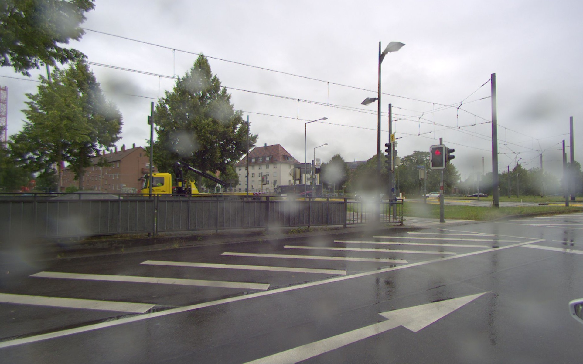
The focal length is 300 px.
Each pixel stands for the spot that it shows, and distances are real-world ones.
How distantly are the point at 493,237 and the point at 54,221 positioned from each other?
10.8 meters

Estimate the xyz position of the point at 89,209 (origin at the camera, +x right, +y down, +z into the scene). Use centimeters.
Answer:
(-423, 51, 621)

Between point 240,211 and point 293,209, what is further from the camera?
point 293,209

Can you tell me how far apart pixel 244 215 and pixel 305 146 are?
13605 millimetres

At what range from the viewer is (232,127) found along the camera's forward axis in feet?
107

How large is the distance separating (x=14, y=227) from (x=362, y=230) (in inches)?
324

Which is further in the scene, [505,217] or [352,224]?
[505,217]

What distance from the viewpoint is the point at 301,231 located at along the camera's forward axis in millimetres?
8532

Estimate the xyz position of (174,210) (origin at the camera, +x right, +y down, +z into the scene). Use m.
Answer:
(-2.82, 0.61, 7.09)

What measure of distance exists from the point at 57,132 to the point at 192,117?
14.2 m

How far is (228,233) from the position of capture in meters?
7.58

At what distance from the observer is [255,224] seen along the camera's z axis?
818cm

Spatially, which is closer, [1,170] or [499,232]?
[499,232]

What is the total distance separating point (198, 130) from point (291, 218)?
2103 cm

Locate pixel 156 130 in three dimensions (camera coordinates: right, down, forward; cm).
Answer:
(-1454, -551, 3166)

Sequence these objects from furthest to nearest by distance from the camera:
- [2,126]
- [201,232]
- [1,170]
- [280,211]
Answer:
[1,170], [2,126], [280,211], [201,232]

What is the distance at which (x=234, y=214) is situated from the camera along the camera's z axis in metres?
7.92

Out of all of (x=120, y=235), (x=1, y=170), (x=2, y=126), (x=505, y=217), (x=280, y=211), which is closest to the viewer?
(x=120, y=235)

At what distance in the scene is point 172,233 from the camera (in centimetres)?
703

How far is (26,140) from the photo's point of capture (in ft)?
76.9

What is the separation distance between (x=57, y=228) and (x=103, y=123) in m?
23.7

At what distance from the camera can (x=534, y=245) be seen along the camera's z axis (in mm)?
7517

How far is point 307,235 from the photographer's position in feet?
27.1
